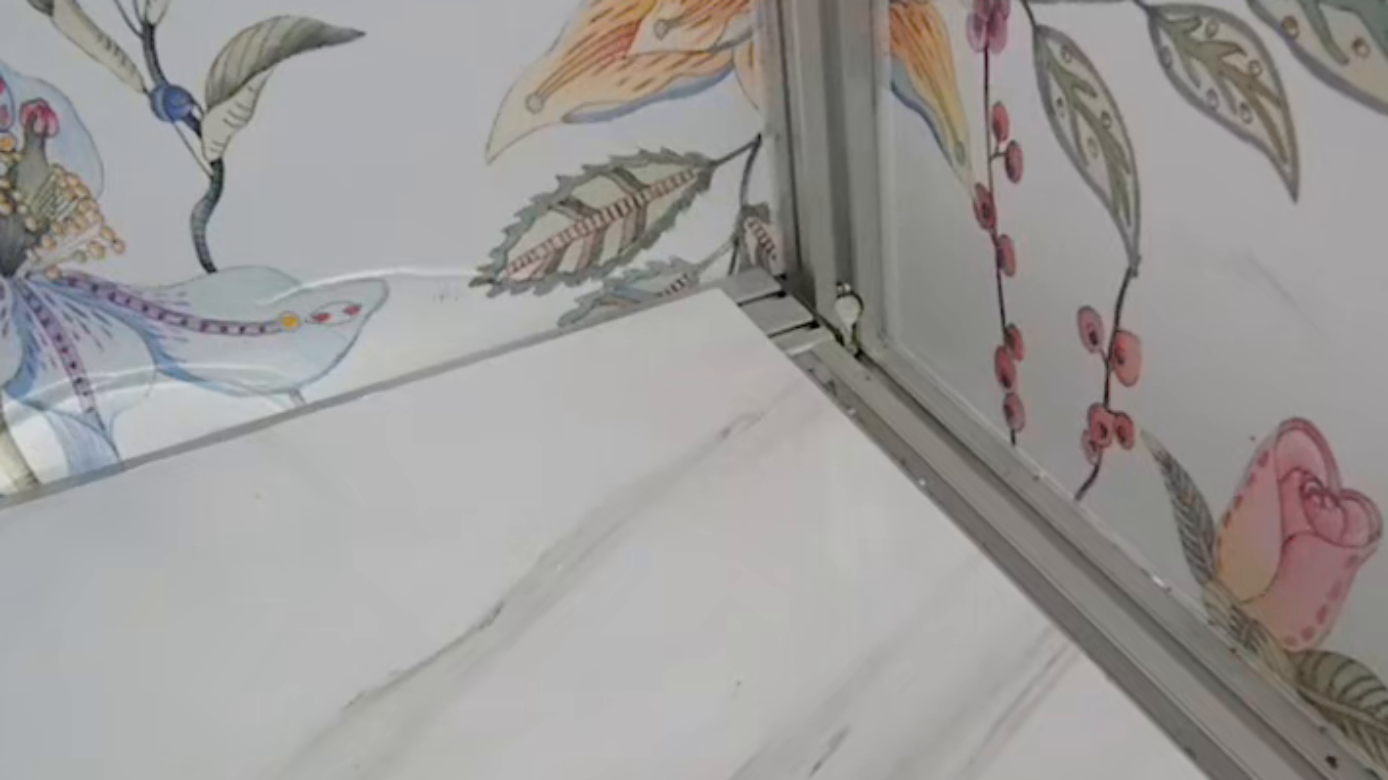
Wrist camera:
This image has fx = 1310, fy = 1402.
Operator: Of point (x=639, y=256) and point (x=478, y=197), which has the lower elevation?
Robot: point (x=639, y=256)
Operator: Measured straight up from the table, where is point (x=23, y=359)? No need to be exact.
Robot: around 17 millimeters
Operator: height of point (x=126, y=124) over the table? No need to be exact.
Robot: around 83 millimeters
